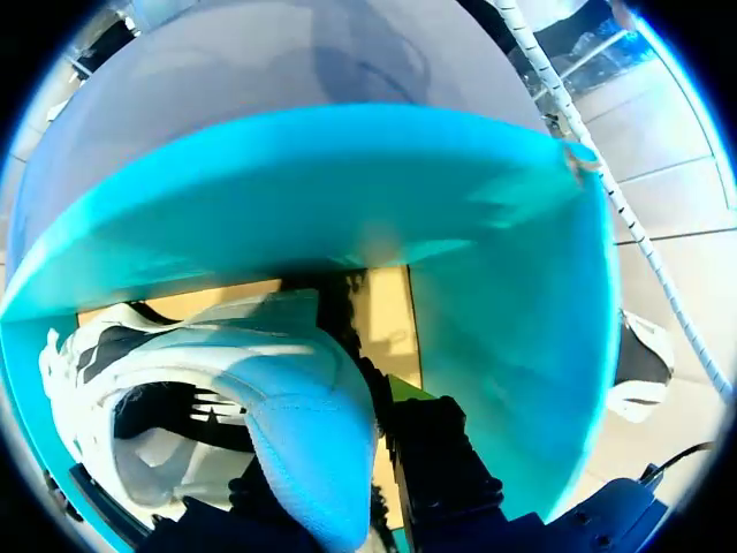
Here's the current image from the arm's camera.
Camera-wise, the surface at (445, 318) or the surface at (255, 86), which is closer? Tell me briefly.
Closer: the surface at (445, 318)
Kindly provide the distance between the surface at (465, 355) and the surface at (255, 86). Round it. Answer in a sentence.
It comes to 27 cm.
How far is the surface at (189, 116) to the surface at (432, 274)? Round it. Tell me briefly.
Close to 26 cm.
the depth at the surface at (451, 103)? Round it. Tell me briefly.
Maybe 18 cm.
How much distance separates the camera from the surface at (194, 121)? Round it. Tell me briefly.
About 15 cm from the camera.
